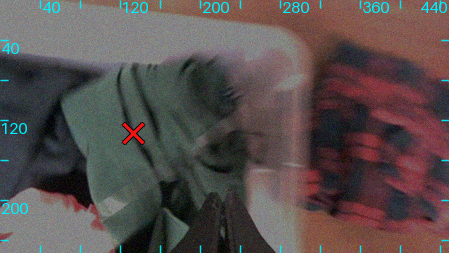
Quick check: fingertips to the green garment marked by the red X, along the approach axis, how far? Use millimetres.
99 millimeters
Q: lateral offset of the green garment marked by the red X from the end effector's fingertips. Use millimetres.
Left by 75 millimeters
